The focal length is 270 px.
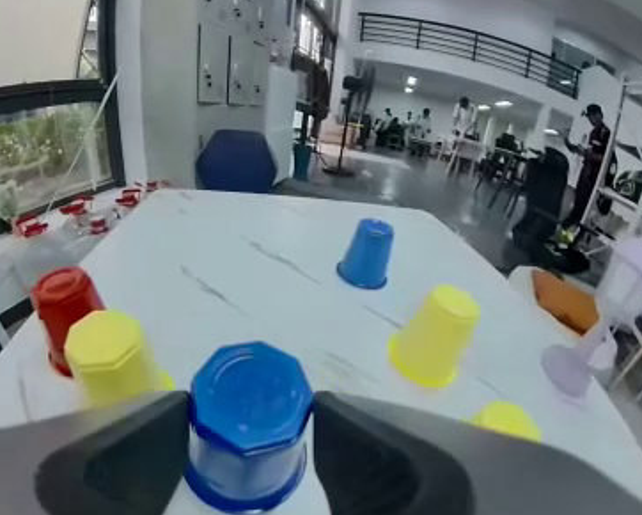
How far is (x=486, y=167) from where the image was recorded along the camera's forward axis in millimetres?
4585

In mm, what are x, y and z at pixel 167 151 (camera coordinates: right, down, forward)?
(-881, -644, 1348)

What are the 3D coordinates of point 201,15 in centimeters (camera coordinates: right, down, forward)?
(-52.3, -124.8, 98.9)

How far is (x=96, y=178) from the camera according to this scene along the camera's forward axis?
56.32 inches

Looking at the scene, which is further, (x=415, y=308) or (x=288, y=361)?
(x=415, y=308)

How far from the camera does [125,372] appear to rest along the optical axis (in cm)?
11.6

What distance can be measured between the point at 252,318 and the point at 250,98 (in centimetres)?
186.3

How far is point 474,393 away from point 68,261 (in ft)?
4.432

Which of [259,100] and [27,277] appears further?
[259,100]

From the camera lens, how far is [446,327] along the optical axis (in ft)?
0.753

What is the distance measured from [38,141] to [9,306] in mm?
974

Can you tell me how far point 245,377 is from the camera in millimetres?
103

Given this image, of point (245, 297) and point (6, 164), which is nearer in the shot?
point (245, 297)

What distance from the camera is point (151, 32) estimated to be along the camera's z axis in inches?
40.44

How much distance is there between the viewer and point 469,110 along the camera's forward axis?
441.8cm

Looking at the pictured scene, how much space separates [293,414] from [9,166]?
182.8 centimetres

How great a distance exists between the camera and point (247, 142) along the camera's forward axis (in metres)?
1.348

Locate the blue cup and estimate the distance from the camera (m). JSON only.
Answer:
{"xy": [249, 430], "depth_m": 0.090}
